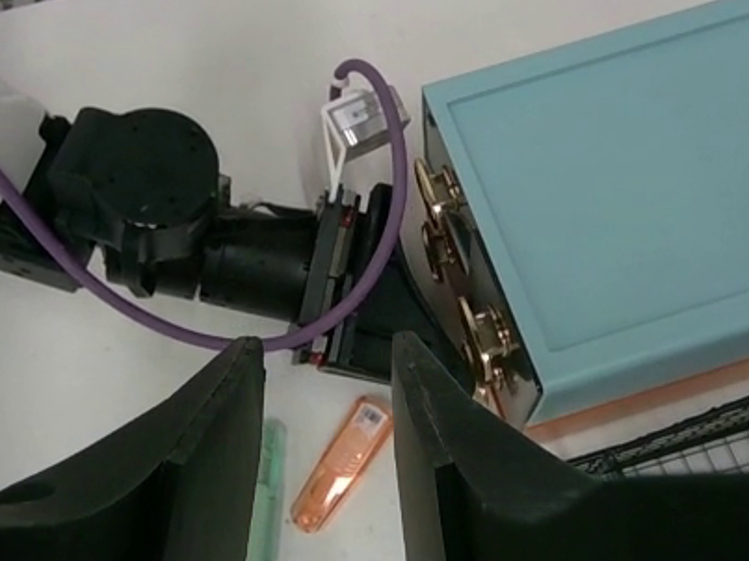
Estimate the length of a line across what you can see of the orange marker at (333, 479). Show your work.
Real span ≈ 8.6 cm
Edges: (301, 530), (383, 401)
Apparent span = sqrt((383 - 301)^2 + (530 - 401)^2) = 153 px
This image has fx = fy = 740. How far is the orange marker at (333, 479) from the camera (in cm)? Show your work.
Depth = focal length * real span / apparent span = 740 * 8.6 / 153 = 41.6 cm
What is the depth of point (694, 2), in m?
0.550
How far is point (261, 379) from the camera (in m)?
0.141
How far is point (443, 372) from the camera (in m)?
0.120
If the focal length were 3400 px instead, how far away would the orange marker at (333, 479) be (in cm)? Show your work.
Depth = focal length * real span / apparent span = 3400 * 8.6 / 153 = 191.1 cm
